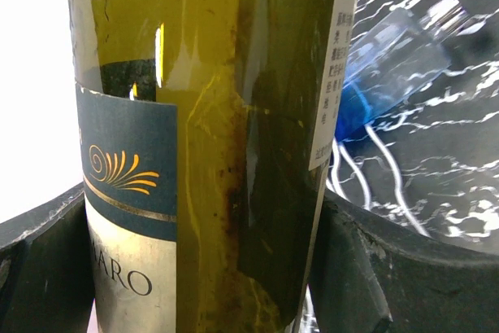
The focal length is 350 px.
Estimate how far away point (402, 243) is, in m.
0.079
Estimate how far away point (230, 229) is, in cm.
8.1
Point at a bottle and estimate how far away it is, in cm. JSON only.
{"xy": [206, 19], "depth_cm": 6.8}
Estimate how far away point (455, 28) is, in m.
0.314
